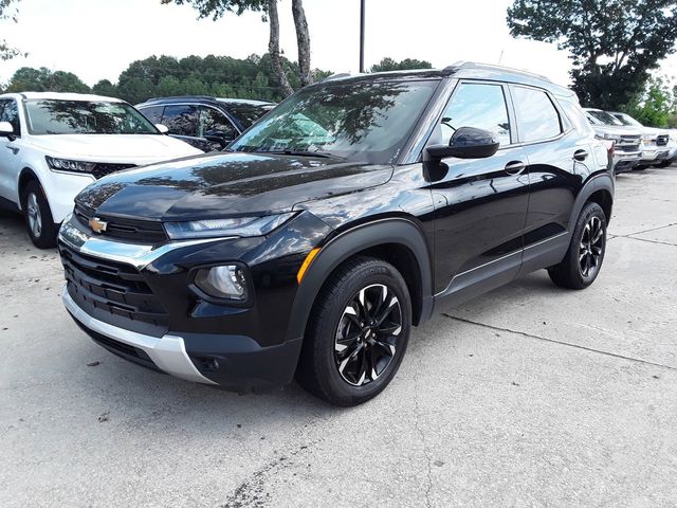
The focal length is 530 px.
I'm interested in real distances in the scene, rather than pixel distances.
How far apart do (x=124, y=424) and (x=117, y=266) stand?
0.86m

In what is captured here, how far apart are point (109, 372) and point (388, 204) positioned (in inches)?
77.3

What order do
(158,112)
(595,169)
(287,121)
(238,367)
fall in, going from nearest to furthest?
(238,367), (287,121), (595,169), (158,112)

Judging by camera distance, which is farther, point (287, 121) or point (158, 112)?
point (158, 112)

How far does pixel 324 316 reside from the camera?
2.45 m

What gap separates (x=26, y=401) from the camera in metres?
2.88

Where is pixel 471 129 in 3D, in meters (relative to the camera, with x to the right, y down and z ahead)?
(0.73, -0.68, 2.90)

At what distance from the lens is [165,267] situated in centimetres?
223

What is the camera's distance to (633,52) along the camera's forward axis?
26766mm

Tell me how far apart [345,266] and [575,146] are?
8.77 feet

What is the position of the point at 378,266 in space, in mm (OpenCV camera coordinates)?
(200, 61, 2664)

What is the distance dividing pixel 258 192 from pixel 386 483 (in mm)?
1387

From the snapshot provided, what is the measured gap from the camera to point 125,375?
124 inches

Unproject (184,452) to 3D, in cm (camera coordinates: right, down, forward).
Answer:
(-72, 92, 245)

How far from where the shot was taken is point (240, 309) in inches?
88.0

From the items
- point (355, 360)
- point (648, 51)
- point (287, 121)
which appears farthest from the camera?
point (648, 51)

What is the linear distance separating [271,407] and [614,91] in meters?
30.0

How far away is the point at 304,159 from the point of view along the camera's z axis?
3.02 metres

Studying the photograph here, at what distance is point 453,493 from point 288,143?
228 centimetres

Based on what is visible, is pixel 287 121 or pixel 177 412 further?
pixel 287 121

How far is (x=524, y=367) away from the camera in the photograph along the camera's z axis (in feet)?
10.8

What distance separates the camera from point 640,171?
16.6m

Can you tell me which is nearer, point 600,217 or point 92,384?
point 92,384
